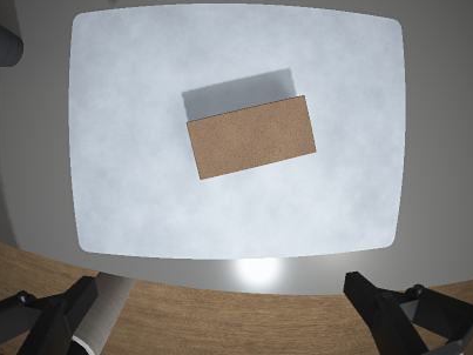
Prompt: Is the box near (251, 136) on the gripper's line, within 4.8 centimetres? Write 1 for yes and 0 for no.
Response: 0

Prompt: Along the approach axis only, how far from the fingertips to the box near (251, 136)? [centimeters] Tell me briefly.
Response: I'd say 21.1 centimetres.

Prompt: where's pixel (26, 73) from the tool tip, lateral vertical and depth
[centimeters] Tell me briefly.
Response: To get to pixel (26, 73): 27.8 centimetres left, 14.1 centimetres up and 26.2 centimetres forward.

Prompt: What's the left-right separation from the fingertips to pixel (225, 227)? [centimeters] Tell me briefly.
Response: It comes to 0.9 centimetres right.

Prompt: Distance of pixel (157, 218) from the gripper fingertips? [centimeters] Tell me briefly.
Response: roughly 27.9 centimetres

